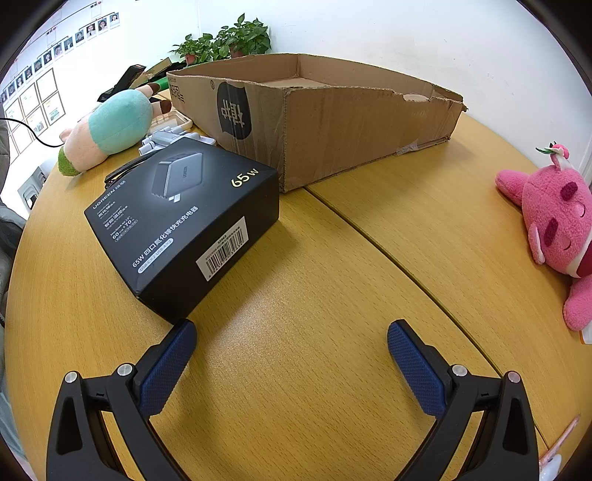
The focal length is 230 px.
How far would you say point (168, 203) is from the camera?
105 mm

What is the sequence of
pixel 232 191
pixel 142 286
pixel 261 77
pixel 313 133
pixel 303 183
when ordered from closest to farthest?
pixel 142 286 < pixel 232 191 < pixel 313 133 < pixel 303 183 < pixel 261 77

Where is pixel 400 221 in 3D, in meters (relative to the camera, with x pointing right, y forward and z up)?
(0.083, 0.160, 0.026)

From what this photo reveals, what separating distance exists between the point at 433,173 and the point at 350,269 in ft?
0.57

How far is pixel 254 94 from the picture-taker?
0.374 ft

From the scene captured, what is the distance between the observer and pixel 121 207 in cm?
10.5

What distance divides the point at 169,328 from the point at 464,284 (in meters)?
0.19

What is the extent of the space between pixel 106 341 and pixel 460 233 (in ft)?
0.91

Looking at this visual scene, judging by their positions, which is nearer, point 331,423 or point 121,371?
point 121,371

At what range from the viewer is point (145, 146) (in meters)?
0.21

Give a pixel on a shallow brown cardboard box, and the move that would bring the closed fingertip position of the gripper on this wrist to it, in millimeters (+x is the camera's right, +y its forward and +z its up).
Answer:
(333, 122), offset (26, 3, 125)

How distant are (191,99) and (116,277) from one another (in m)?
0.23

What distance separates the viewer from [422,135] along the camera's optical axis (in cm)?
21.4

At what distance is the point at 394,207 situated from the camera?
16.9 cm

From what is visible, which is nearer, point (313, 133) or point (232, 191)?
point (232, 191)

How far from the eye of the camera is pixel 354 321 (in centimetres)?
11.5

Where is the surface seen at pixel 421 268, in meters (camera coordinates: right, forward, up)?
(0.086, 0.135, -0.009)

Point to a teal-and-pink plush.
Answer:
[107, 129]

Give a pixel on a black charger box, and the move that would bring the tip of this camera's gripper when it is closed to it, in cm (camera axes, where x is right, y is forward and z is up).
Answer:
[184, 218], offset (-5.3, -3.0, 5.4)

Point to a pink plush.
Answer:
(555, 221)

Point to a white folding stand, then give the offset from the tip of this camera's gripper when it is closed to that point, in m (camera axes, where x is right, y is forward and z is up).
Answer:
[166, 138], offset (-0.148, 0.081, 0.172)

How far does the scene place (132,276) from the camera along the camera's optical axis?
0.268ft
